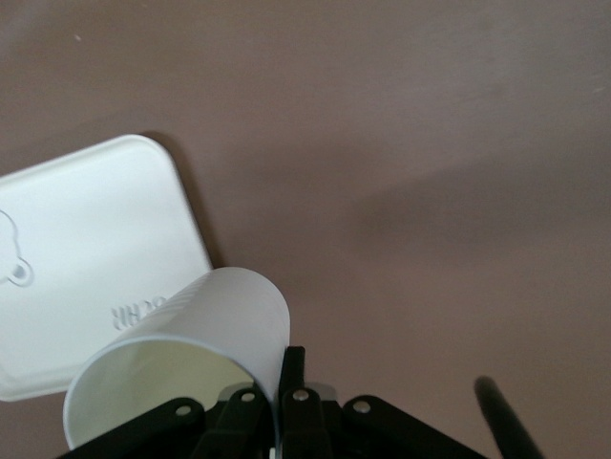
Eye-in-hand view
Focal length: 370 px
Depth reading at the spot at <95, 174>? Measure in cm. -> 32.0 cm
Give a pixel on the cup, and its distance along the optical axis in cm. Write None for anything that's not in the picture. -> <191, 335>, 11.8 cm
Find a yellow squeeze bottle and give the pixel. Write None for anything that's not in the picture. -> None
